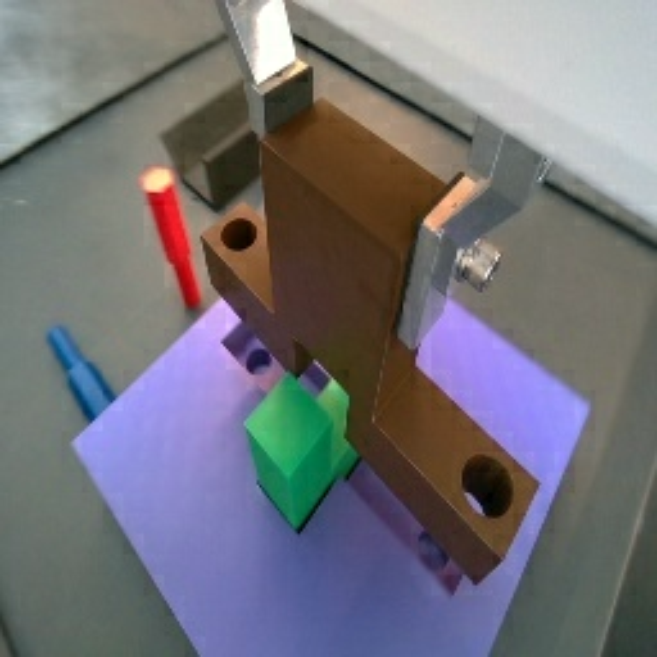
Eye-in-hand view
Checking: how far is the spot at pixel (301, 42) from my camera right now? 23 inches.
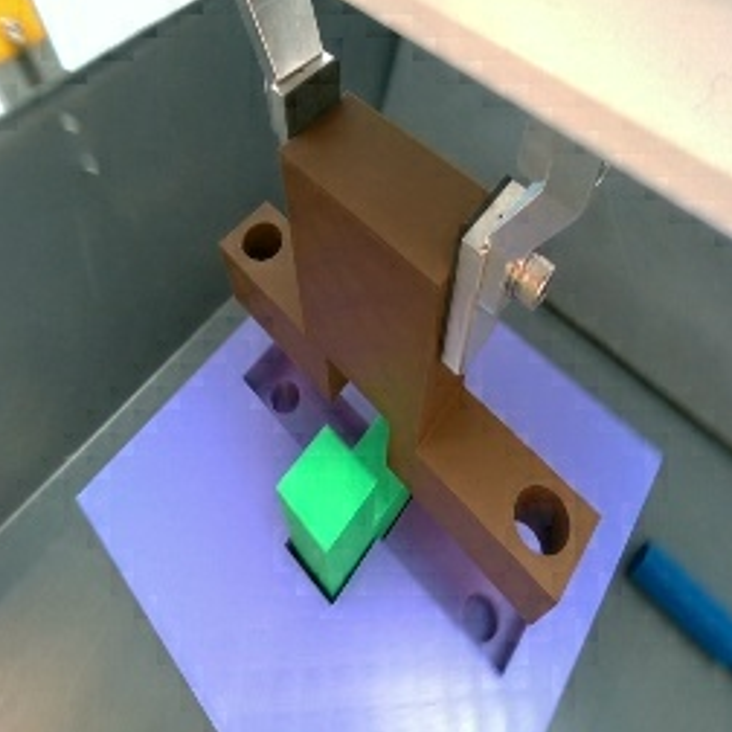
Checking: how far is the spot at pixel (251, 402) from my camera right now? 10 inches.
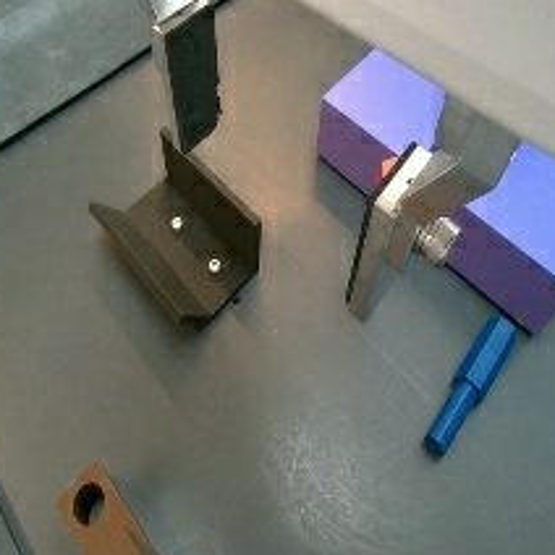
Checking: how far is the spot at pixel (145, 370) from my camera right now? 12 inches.
